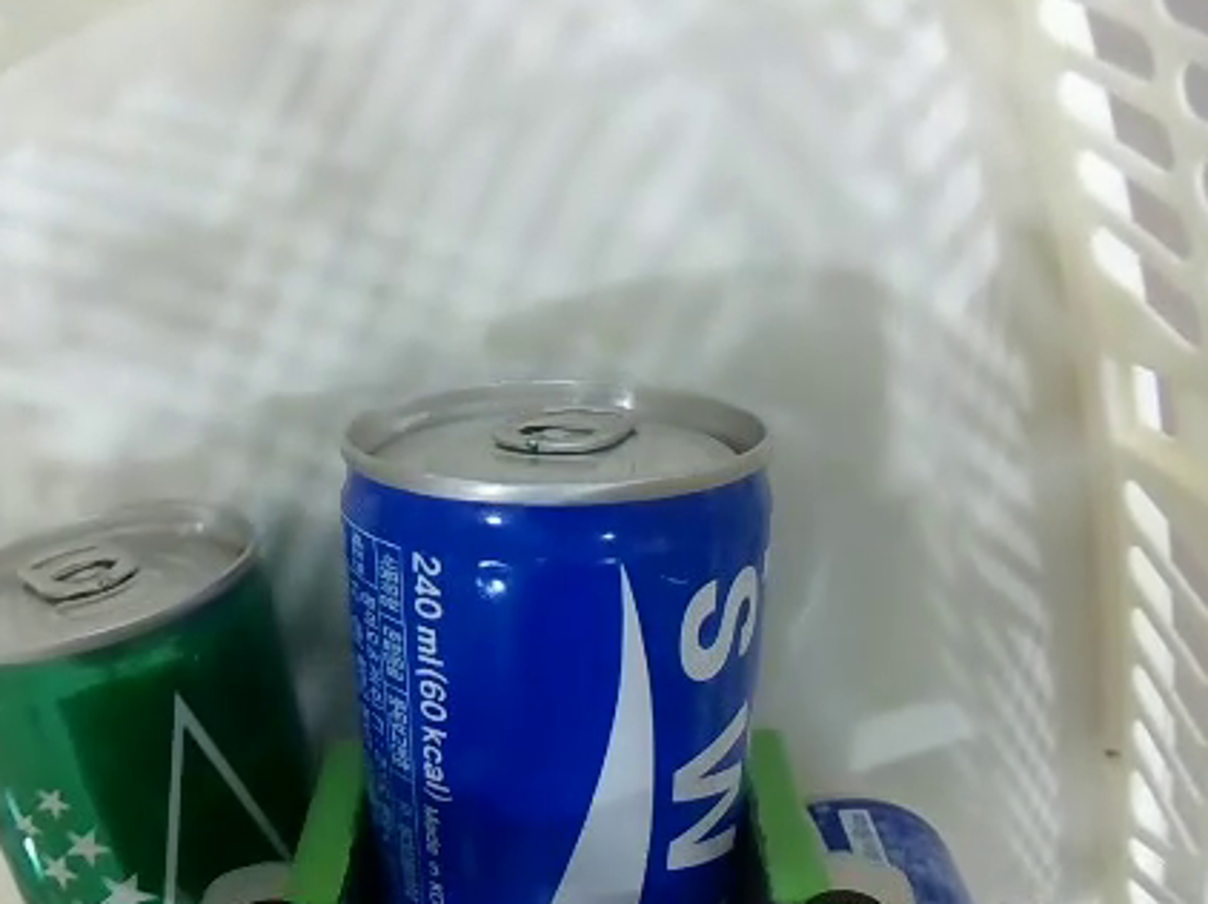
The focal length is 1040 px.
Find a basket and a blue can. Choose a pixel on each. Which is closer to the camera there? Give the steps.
Basket: pixel (52, 158), depth ≈ 14.5 cm
Blue can: pixel (553, 536), depth ≈ 10.2 cm
Compare the depths: 10.2 < 14.5
Closer to the camera: blue can
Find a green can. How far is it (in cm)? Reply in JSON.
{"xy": [110, 656], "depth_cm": 12.6}
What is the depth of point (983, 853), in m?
0.182
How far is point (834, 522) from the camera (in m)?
0.160
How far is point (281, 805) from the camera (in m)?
0.146
